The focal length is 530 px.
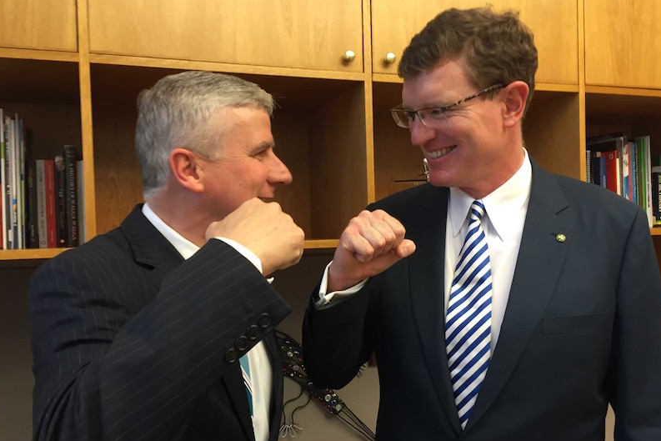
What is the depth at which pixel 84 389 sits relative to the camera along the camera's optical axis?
2.24ft

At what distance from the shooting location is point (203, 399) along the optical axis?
2.95 ft

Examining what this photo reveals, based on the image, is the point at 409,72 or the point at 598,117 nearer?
the point at 409,72

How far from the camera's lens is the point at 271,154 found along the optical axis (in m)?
1.17

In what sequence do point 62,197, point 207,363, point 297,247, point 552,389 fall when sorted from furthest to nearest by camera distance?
point 62,197 > point 552,389 > point 297,247 > point 207,363

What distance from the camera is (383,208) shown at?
129 centimetres

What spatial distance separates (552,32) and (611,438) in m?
1.71

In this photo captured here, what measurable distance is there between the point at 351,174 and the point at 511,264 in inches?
27.0

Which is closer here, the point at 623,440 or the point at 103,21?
the point at 623,440

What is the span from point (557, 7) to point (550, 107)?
330 mm

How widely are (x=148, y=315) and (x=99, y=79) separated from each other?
101 centimetres

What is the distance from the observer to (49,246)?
1.41 m

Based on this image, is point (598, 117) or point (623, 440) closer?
point (623, 440)

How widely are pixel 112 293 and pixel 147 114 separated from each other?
16.8 inches

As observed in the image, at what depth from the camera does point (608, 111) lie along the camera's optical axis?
2103mm

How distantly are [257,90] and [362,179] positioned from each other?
0.55 meters

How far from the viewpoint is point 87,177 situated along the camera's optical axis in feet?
4.36

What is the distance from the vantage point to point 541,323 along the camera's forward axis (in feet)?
3.32

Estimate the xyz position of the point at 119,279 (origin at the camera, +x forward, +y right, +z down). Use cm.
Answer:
(87, -35, 10)

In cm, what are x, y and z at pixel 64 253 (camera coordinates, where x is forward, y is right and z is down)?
(86, -43, 5)

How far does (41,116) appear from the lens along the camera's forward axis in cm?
168

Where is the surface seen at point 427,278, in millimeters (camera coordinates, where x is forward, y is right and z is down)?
(1104, 200, 119)

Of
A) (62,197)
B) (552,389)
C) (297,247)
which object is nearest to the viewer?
(297,247)
